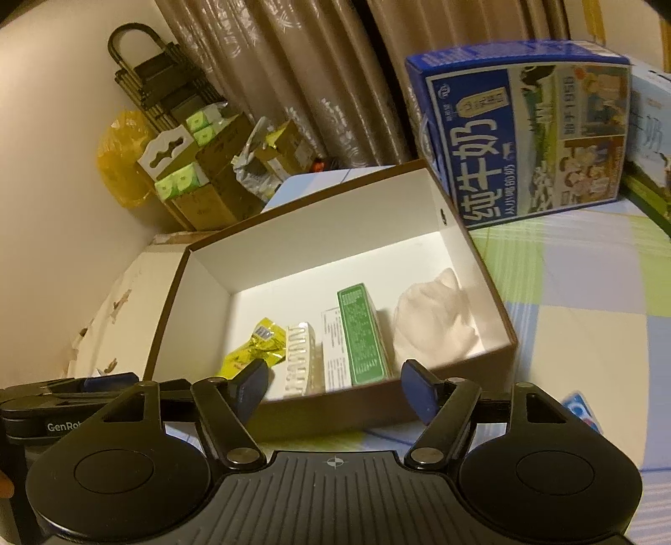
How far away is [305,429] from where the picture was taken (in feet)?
0.921

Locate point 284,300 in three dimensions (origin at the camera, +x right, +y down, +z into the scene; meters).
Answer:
(-0.073, 0.016, 0.445)

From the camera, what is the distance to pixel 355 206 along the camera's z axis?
1.253 feet

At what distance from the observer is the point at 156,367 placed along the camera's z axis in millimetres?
303

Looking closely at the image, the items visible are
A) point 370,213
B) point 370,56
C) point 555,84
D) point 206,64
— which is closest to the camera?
point 555,84

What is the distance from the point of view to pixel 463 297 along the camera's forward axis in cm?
32.8

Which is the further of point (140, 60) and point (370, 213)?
point (140, 60)

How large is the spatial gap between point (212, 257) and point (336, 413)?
0.304 metres

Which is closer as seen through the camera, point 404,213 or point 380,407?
point 380,407

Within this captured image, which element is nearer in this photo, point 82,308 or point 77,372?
point 77,372

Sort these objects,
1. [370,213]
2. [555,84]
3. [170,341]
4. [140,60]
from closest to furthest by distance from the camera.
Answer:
[555,84] → [170,341] → [370,213] → [140,60]

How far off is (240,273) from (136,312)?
1011 mm

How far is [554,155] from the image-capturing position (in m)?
0.288

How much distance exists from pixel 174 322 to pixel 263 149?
2.835 feet

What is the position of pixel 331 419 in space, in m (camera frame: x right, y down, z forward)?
(-0.003, 0.109, 0.250)

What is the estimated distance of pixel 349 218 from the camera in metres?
0.395

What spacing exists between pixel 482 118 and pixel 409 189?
128 millimetres

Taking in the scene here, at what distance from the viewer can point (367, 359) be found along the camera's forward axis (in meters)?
0.278

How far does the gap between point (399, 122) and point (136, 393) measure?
154.6cm

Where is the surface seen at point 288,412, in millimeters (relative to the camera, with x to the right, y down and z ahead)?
(-37, 96, 231)

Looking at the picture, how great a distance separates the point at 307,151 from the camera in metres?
1.134

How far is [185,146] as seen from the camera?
131.7 centimetres

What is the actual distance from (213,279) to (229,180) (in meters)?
0.834
